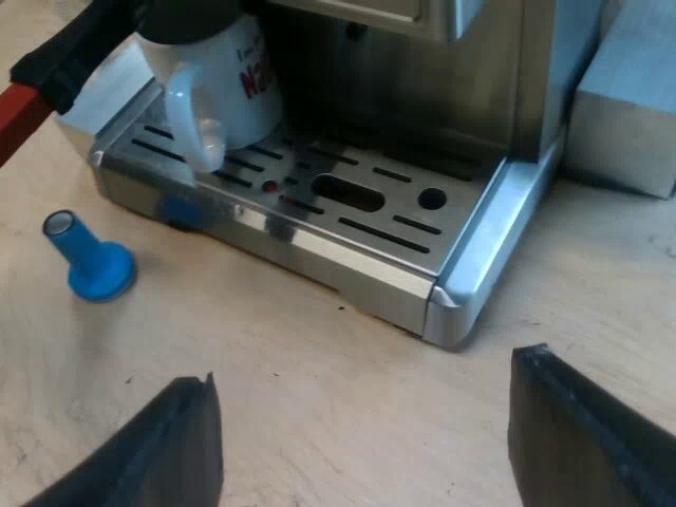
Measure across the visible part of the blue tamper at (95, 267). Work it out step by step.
Physical span ≈ 7.2 cm
Endpoints: (43, 233), (127, 288)
Span in the image = √((127 − 43)² + (288 − 233)²) = 100 px
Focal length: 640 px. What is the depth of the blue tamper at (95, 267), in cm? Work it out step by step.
Distance = focal length × physical span / span in the image = 640 × 7.2 / 100 = 46.1 cm
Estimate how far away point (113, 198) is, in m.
0.518
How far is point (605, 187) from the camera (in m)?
0.476
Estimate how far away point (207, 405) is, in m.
0.109
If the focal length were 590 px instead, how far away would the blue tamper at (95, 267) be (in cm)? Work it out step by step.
Distance = focal length × physical span / span in the image = 590 × 7.2 / 100 = 42.5 cm
